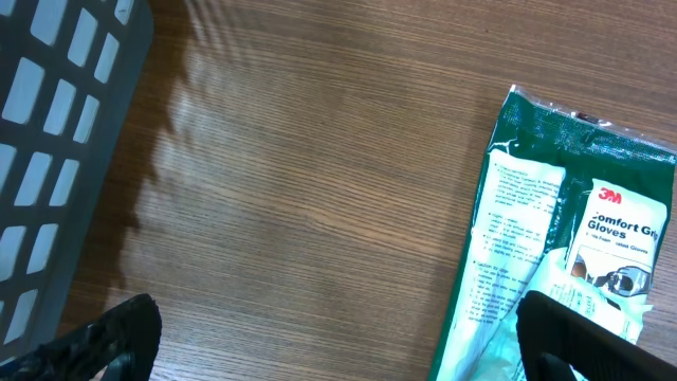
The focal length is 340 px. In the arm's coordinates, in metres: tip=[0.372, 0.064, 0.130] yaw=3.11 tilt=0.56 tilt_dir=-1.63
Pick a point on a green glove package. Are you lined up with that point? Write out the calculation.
Green glove package: at (569, 220)
Spot straight below the gripper: (335, 261)
Error right in the picture: about 0.158 m
Error up in the picture: about 0.029 m
Picture right, in the arm's axes = (cos(yaw), sin(yaw)) = (cos(3.11), sin(3.11)) = (-1.000, 0.032)
Picture up, in the arm's axes = (-sin(yaw), cos(yaw)) = (-0.032, -1.000)
Move = error right * picture right + error up * picture up = 0.158 * (-1.000, 0.032) + 0.029 * (-0.032, -1.000) = (-0.159, -0.024) m
Goal = tip + move = (0.372, 0.064) + (-0.159, -0.024) = (0.213, 0.040) m
Length of the move = sqrt((-0.159)^2 + (-0.024)^2) = 0.161 m
Lined up (within 0.02 m)? 0.161 >= 0.02, so no
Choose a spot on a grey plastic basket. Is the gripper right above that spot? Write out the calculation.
Grey plastic basket: at (74, 41)
Spot straight below the gripper: (335, 261)
Error right in the picture: about -0.128 m
Error up in the picture: about 0.112 m
Picture right, in the arm's axes = (cos(yaw), sin(yaw)) = (cos(3.11), sin(3.11)) = (-1.000, 0.032)
Picture up, in the arm's axes = (-sin(yaw), cos(yaw)) = (-0.032, -1.000)
Move = error right * picture right + error up * picture up = -0.128 * (-1.000, 0.032) + 0.112 * (-0.032, -1.000) = (0.124, -0.116) m
Goal = tip + move = (0.372, 0.064) + (0.124, -0.116) = (0.496, -0.052) m
Length of the move = sqrt(0.124^2 + (-0.116)^2) = 0.170 m
Lined up (within 0.02 m)? 0.170 >= 0.02, so no
